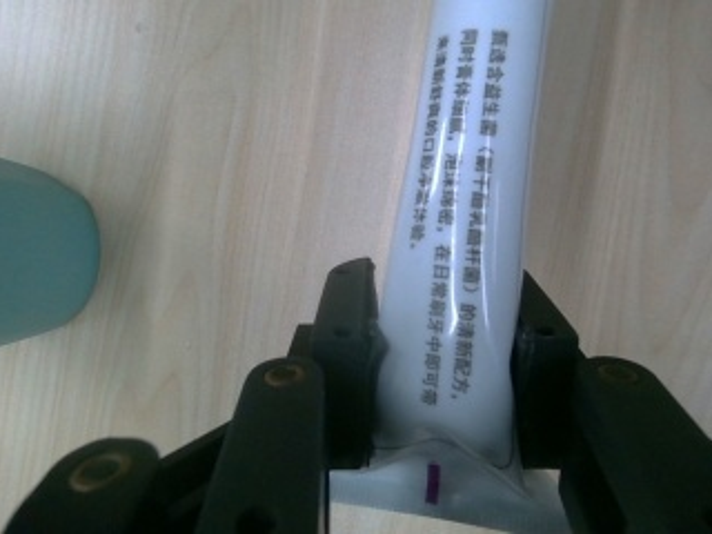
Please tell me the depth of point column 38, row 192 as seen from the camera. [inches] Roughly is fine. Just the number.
7
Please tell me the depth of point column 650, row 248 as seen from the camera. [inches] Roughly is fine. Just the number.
6
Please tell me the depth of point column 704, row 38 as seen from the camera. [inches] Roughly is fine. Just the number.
6
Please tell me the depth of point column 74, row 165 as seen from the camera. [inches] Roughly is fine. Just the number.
8
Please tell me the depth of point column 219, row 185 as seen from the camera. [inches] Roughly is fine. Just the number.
7
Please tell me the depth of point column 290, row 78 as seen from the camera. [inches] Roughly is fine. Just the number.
7
